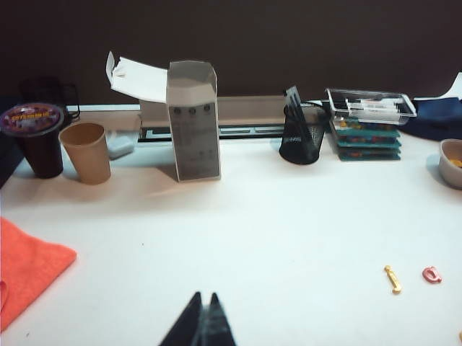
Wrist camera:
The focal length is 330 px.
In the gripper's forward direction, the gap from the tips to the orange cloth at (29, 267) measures 25.5 cm.
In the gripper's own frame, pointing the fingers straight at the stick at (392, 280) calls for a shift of 22.3 cm to the right and 27.4 cm down.
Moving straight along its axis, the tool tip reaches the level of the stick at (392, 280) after 26.8 cm.
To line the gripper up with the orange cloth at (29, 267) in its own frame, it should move 26.9 cm to the left and 24.2 cm down.
